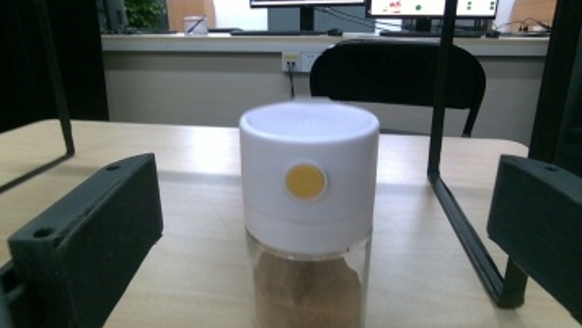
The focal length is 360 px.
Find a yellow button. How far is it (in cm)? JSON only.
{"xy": [305, 181], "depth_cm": 13.0}
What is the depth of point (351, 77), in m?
0.918
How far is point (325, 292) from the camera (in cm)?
15.2
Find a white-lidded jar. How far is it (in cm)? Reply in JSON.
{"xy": [310, 137], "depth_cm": 12.7}
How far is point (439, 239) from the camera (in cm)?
28.9
